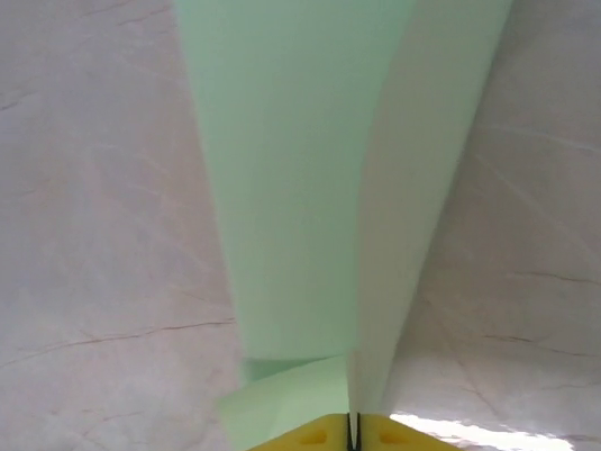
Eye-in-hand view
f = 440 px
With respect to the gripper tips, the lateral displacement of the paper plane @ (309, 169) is 1 centimeter to the left.
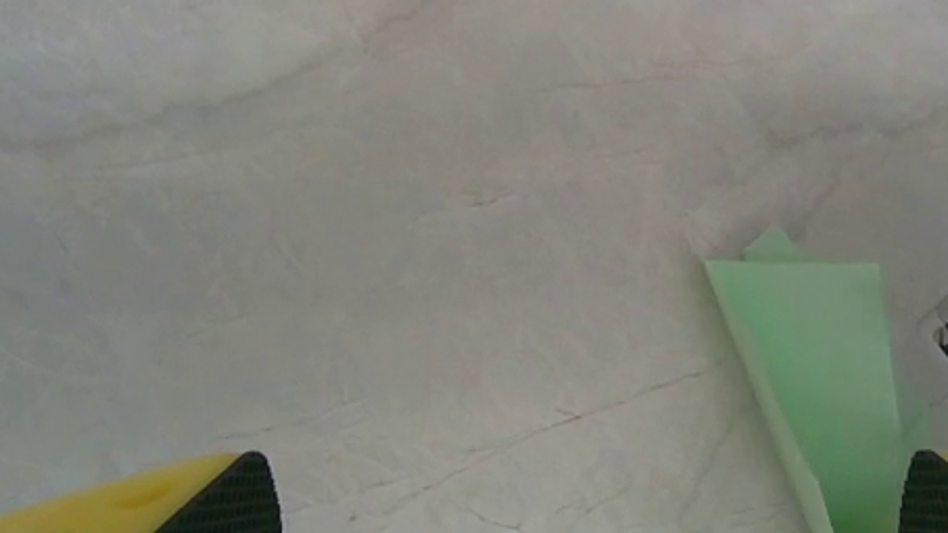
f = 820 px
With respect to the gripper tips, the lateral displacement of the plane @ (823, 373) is 9 centimeters to the right.
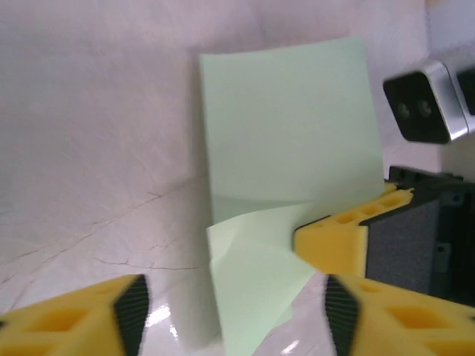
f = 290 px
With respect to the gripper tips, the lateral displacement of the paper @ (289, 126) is 3 centimeters to the right.
